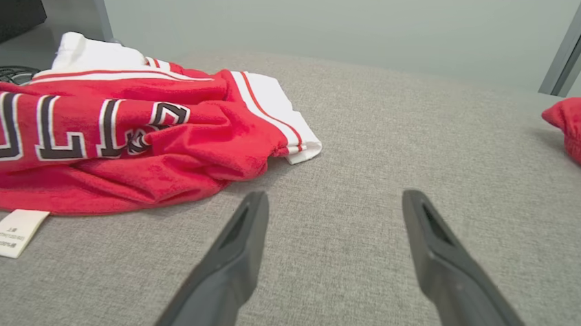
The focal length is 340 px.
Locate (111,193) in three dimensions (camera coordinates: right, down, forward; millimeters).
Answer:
(-110, 19, 225)

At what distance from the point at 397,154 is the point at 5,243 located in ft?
0.843

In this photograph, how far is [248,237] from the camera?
0.086 metres

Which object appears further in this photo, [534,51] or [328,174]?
[534,51]

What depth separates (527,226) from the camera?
0.649 feet

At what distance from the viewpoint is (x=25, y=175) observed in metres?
0.238

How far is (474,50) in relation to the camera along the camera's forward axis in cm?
64.7

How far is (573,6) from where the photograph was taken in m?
0.554

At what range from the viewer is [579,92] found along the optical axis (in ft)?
2.081

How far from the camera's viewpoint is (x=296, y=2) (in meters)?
0.696

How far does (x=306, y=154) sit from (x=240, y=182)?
52mm

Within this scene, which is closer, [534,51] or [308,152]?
[308,152]

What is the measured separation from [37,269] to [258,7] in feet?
2.140

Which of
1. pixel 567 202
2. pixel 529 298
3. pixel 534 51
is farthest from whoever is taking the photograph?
pixel 534 51

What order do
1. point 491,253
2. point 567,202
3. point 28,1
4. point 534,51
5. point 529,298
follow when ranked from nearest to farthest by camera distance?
point 529,298 < point 491,253 < point 567,202 < point 534,51 < point 28,1

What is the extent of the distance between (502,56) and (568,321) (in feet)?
2.106

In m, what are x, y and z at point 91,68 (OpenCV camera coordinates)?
(-0.156, -0.075, 0.292)

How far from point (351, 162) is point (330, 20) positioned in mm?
533

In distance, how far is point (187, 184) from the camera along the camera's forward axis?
21.3 centimetres

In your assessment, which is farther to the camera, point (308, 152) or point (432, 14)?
point (432, 14)

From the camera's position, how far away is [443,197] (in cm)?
22.0

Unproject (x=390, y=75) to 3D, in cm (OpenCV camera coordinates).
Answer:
(12.5, -11.0, 41.3)

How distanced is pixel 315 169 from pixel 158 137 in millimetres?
105
